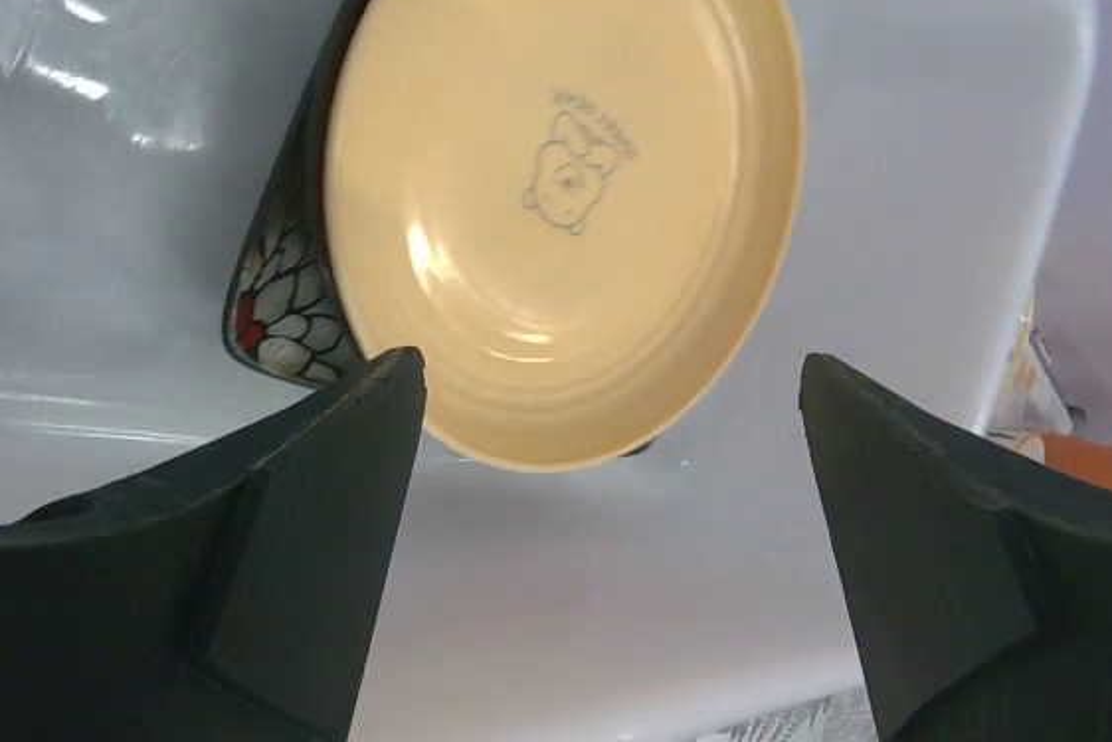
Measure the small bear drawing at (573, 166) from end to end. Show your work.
Real size ≈ 3.3 cm
Endpoints: (546, 221), (588, 136)
Size in pixels = √((588 - 546)² + (221 - 136)²) = 95 px
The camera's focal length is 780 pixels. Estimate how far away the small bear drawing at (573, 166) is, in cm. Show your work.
Distance from the camera = focal length · real size / size in pixels = 780 · 3.3 / 95 = 27.1 cm
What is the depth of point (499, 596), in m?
0.245
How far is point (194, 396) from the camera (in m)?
0.231
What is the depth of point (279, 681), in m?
0.090
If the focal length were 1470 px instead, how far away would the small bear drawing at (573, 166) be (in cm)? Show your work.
Distance from the camera = focal length · real size / size in pixels = 1470 · 3.3 / 95 = 51.1 cm
